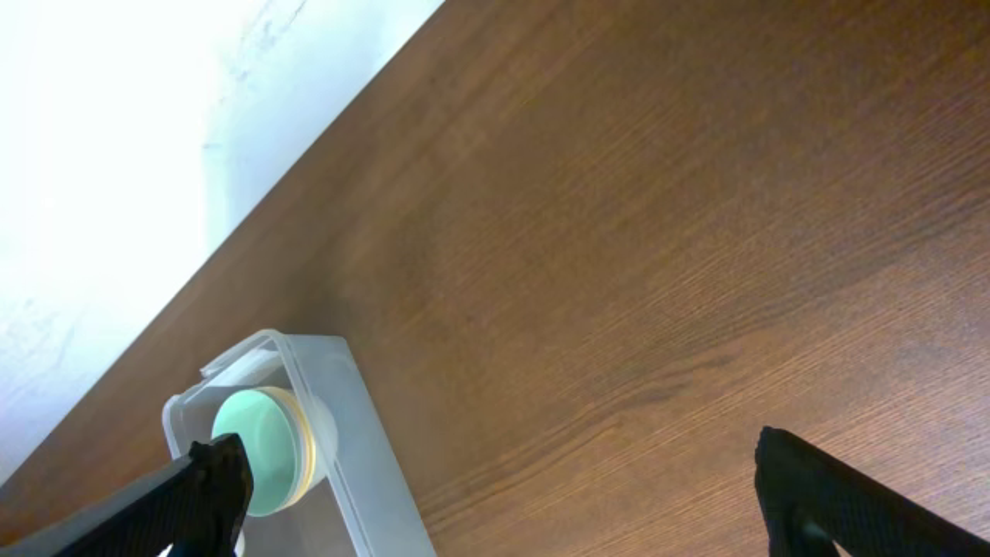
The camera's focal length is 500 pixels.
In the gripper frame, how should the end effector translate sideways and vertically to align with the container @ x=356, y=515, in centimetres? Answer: left by 11.2; down by 27.9
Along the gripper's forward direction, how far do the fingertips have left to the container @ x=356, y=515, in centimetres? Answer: 22.0
